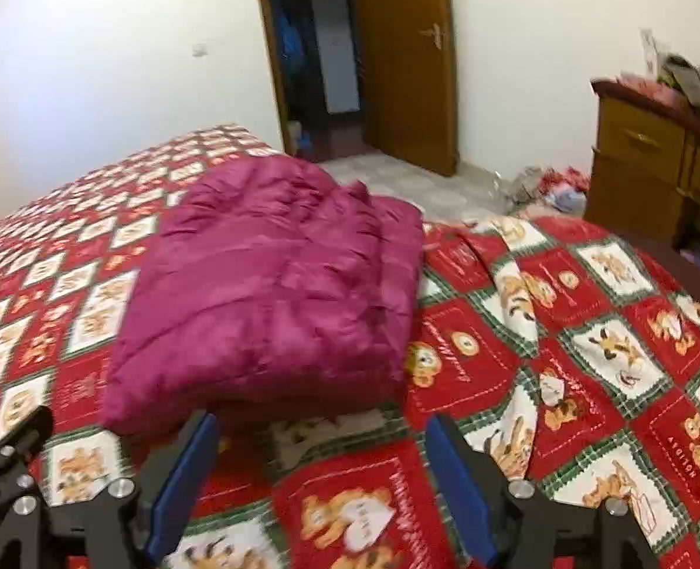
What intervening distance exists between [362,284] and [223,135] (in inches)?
43.59

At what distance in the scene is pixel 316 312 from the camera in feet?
0.59

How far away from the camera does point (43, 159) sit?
155.5 centimetres

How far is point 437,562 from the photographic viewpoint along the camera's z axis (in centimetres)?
12.9

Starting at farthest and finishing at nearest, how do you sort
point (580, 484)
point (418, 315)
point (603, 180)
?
point (603, 180) > point (418, 315) > point (580, 484)

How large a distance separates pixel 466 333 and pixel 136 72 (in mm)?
2404

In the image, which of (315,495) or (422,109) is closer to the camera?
(315,495)

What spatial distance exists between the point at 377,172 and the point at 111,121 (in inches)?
71.69

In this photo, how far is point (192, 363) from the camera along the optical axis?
0.17m

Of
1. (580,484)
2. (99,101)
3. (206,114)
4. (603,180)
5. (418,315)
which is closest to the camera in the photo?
(580,484)

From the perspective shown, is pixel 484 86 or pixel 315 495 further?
pixel 484 86

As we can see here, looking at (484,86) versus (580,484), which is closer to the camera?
(580,484)

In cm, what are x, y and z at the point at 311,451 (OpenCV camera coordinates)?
(-2.1, 9.5, 18.9)

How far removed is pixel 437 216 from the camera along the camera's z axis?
5.948 feet

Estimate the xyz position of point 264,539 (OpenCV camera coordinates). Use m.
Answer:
(-0.048, 0.148, 0.167)

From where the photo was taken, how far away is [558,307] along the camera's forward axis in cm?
27.8

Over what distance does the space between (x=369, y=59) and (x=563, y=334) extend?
2.82 meters

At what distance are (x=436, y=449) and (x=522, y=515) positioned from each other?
0.04 metres

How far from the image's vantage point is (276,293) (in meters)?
0.20

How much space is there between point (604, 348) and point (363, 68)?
294.4 cm

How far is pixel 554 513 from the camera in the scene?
62 millimetres

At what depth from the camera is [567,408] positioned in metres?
0.20

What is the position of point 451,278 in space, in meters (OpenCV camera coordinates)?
(0.089, -0.007, 0.309)
